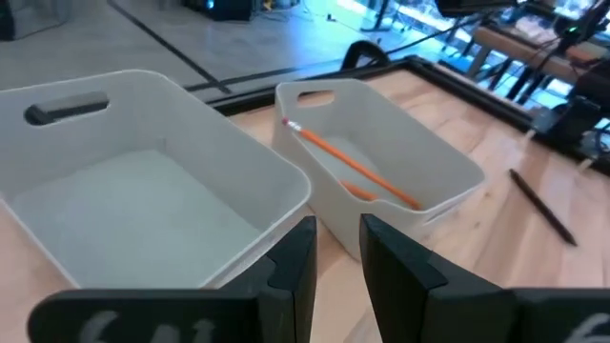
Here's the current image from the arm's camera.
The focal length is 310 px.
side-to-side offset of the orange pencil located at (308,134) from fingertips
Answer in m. 0.011 m to the left to line up with the orange pencil located at (308,134).
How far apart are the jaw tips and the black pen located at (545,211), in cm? I estimate 43.9 cm.
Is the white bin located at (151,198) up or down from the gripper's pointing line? For pointing at the white bin located at (151,198), the required vertical shift in the gripper frame is down.
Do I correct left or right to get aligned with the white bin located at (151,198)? Easy: left.
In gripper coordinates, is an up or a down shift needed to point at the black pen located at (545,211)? For pointing at the black pen located at (545,211), the required vertical shift in the end effector's frame is down.
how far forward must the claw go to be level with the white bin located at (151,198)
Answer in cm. Approx. 14.5 cm.
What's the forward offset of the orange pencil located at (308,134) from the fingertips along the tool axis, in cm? 20.3 cm in the pointing direction.
